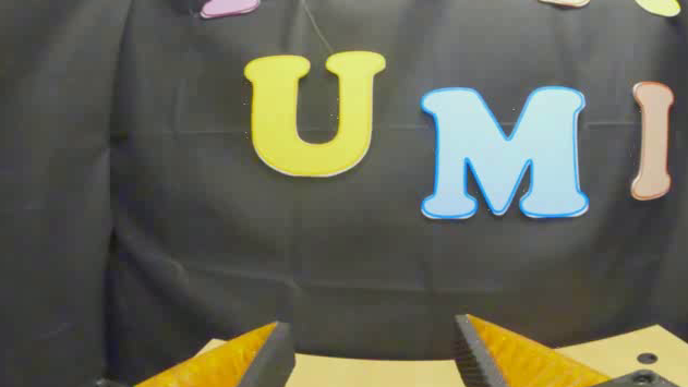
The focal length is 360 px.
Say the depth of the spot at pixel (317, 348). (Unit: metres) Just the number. 0.794
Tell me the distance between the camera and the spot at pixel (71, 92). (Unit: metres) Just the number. 0.755
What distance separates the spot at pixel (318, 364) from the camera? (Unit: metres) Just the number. 0.707
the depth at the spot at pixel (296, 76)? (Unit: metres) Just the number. 0.764
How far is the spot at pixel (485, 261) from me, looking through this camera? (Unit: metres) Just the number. 0.709
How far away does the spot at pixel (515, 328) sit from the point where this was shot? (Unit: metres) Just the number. 0.694
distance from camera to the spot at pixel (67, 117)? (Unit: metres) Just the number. 0.752
